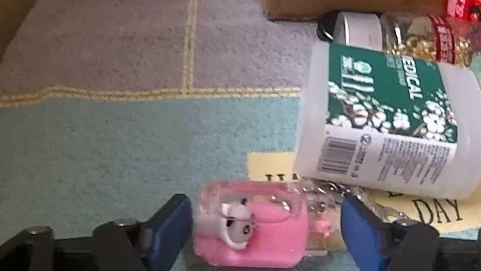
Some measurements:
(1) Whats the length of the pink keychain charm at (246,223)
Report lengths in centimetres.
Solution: 4.9 centimetres.
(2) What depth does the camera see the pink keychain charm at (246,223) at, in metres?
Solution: 0.130 metres.
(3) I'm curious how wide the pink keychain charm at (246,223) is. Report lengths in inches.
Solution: 1.2 inches.
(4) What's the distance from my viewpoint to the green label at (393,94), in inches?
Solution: 6.3 inches.
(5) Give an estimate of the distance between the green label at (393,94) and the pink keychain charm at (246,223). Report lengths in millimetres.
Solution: 80 millimetres.
